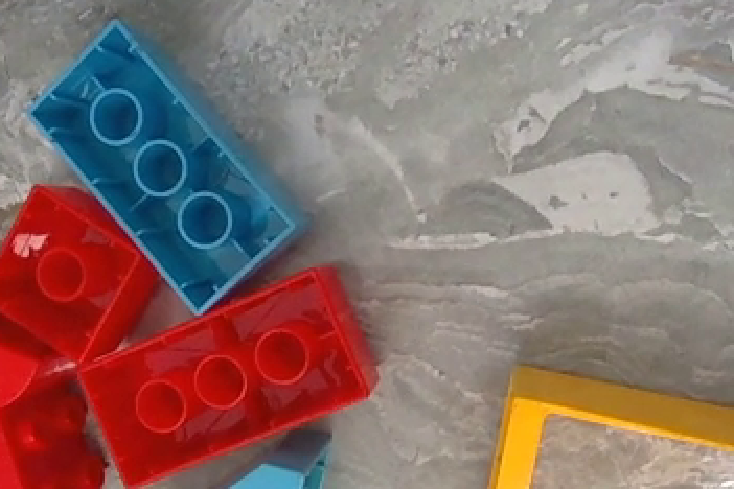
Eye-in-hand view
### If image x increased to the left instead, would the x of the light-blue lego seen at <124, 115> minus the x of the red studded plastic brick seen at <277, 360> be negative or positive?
positive

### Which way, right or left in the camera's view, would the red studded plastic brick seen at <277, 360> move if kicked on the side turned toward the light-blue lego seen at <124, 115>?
right

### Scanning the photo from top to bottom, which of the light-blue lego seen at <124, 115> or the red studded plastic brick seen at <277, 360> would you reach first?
the light-blue lego

